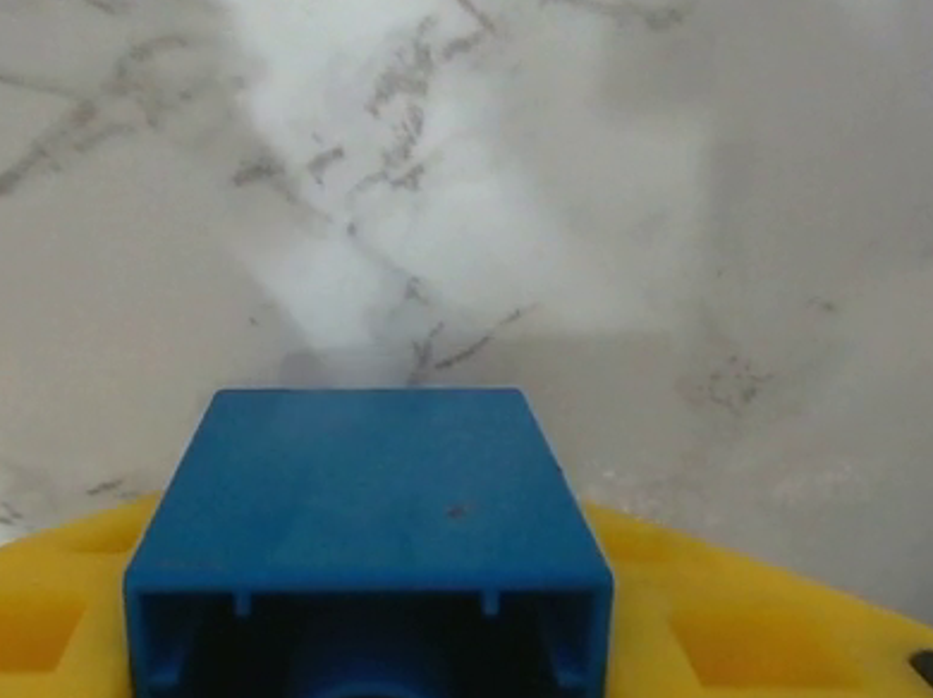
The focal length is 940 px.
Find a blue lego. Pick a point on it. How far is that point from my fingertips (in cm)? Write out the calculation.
Where the fingertips would meet: at (372, 548), depth ≈ 9.5 cm
Blue lego: at (369, 656), depth ≈ 6.7 cm
Forward = object depth - fingertip depth = 6.7 - 9.5 = -2.8 cm
Right of the fingertips ≈ 0.0 cm
Down from the fingertips ≈ -0.1 cm
Straight-line distance = √(forward² + right² + down²) = √((-2.8)² + 0.0² + (-0.1)²) = 2.8 cm
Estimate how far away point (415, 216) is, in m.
0.107
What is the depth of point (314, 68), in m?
0.103
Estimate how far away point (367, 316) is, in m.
0.109
